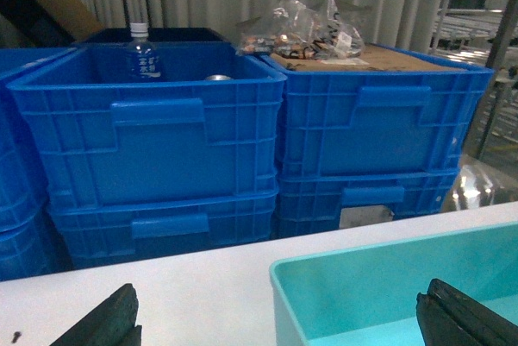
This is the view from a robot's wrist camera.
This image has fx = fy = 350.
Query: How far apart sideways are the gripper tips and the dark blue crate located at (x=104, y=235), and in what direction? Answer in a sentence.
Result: To line the gripper up with the dark blue crate located at (x=104, y=235), it needs to move 0.207 m left.
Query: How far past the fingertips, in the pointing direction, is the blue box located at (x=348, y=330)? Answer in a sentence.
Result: To be level with the blue box located at (x=348, y=330), the gripper must still advance 0.165 m.
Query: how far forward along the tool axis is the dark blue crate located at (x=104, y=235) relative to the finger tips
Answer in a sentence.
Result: Moving straight along its axis, the tool tip reaches the level of the dark blue crate located at (x=104, y=235) after 0.327 m.
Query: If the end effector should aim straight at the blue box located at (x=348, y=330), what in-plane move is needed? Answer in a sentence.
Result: To face the blue box located at (x=348, y=330) head-on, the hand should translate 0.091 m right and 0.213 m down.
